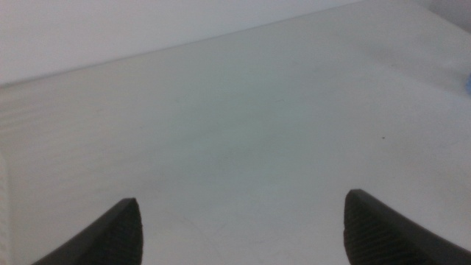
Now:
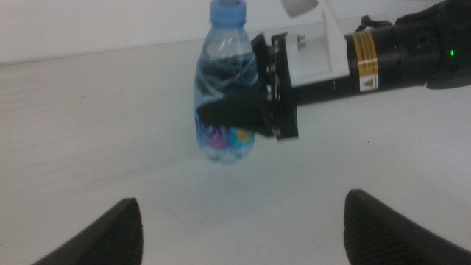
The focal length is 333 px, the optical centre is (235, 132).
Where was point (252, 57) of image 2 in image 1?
moved
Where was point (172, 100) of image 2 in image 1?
[186, 104]
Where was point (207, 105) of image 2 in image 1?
moved
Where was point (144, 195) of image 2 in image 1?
[164, 206]
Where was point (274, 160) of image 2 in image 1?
[289, 161]
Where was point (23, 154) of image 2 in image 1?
[48, 170]
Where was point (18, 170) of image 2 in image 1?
[45, 186]
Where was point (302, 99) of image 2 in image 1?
moved
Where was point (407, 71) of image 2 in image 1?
moved
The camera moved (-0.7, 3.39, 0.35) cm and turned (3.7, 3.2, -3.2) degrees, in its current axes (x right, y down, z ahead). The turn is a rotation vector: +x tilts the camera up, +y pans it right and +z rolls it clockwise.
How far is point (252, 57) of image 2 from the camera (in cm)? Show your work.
Match in image 1: it moved, so can't triangulate
Depth by eye ≈ 28.1 cm
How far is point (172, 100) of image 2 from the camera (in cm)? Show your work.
Match in image 1: (186, 104)
Lens distortion: small
Corrected for the turn = (186, 104) rotated by (-3.7, -3.2, 3.2) degrees = (168, 122)
Parallax in y = 122 − 100 = 22 px
Pixels from centre = 122 − 132 = -10 px
Depth = (focal length × move down − pixels from centre × move ahead) / parallax = (333 × 3.39 − (-10) × 0.35) / 22 = (1128.87 − (-3.5)) / 22 = 1132.37 / 22 = 51.5 cm
